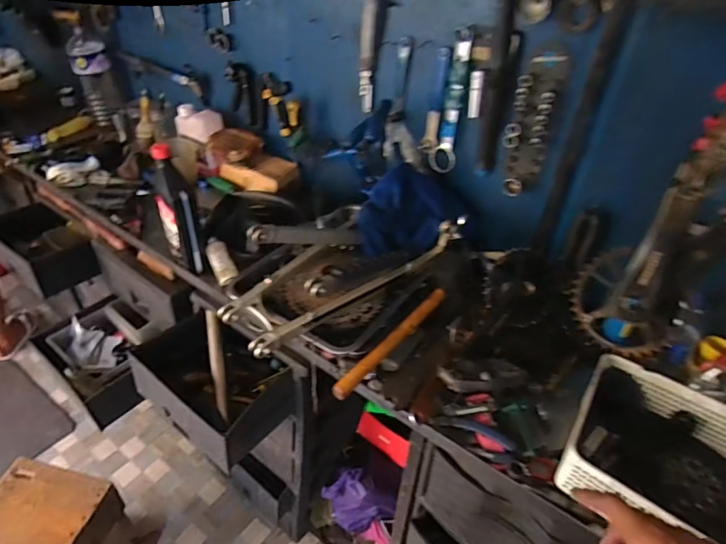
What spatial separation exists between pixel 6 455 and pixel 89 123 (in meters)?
1.113

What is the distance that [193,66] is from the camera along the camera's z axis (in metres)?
1.248

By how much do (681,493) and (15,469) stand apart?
1.341 meters

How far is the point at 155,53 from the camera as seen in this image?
133.7cm

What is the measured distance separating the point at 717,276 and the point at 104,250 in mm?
1330

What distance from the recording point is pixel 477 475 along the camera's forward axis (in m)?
0.699

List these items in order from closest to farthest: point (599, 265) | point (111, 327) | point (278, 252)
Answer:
1. point (599, 265)
2. point (278, 252)
3. point (111, 327)

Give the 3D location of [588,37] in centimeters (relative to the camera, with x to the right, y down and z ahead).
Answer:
(34.1, -35.5, 70.4)

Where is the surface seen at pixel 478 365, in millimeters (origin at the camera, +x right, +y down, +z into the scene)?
(181, 146, 728)

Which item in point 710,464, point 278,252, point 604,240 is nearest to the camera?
point 710,464

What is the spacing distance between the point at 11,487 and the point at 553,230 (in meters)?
1.302

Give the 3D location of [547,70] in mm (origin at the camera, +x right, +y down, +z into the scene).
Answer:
(298, -325, 751)

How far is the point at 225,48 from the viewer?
113.7 cm

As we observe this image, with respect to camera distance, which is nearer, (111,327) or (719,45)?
(719,45)

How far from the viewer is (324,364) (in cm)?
78.2

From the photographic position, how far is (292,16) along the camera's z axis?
1011mm

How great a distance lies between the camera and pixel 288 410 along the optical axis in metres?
1.020

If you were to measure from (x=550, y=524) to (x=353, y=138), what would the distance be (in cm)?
71.4

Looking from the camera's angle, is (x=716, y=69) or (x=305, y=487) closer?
(x=716, y=69)

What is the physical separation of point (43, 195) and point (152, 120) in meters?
0.384

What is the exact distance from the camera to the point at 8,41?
6.071 ft

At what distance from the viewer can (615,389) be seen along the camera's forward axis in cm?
75.4

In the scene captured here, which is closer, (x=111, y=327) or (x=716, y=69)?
(x=716, y=69)
